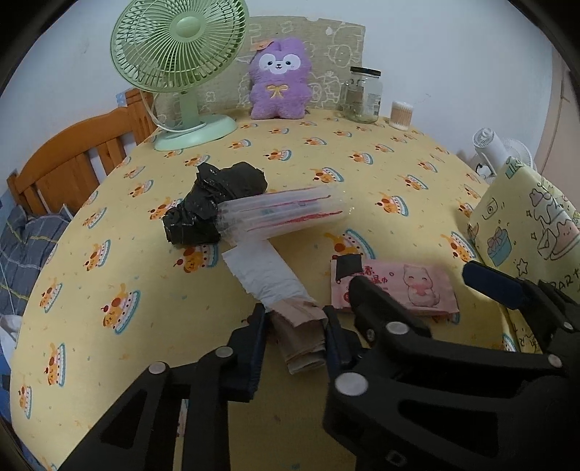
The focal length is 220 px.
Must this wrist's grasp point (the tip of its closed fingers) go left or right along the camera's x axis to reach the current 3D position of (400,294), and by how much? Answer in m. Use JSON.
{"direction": "right", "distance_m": 0.067}

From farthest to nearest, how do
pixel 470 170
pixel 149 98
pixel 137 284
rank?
pixel 149 98
pixel 470 170
pixel 137 284

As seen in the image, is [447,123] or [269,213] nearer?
[269,213]

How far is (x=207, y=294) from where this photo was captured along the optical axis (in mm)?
136

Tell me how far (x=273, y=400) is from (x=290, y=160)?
26.1 cm

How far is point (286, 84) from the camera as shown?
1.213ft

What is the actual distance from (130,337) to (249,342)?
0.094m

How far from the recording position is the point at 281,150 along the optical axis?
29.4 cm

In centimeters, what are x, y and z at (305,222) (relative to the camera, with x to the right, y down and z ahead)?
(0.9, -2.2, 15.9)

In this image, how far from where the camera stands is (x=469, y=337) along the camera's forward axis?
0.365ft

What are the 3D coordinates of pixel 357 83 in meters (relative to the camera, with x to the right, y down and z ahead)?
(0.144, -0.374, 0.372)

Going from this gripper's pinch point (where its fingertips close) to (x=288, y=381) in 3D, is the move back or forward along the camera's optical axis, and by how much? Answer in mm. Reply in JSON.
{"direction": "back", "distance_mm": 28}

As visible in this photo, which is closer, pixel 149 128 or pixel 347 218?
pixel 347 218

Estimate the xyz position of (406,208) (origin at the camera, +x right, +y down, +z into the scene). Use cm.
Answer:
(11.8, -4.7, 20.7)

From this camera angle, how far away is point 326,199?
0.564 feet

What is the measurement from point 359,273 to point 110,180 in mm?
385

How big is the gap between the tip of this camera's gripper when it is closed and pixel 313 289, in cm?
2.1

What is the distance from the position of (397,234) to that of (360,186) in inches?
3.05

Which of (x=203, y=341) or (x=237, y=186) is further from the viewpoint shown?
(x=237, y=186)

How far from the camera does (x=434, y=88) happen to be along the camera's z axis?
43.5 centimetres

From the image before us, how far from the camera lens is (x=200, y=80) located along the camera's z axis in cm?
24.7

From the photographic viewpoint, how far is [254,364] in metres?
0.075

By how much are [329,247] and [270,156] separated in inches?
6.96

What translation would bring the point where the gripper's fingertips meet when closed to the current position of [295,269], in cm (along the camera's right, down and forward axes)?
(0.2, -2.4, 2.2)

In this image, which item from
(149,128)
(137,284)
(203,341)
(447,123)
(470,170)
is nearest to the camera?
(203,341)

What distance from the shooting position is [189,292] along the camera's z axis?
0.137 meters

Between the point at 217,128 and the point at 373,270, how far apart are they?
1.204ft
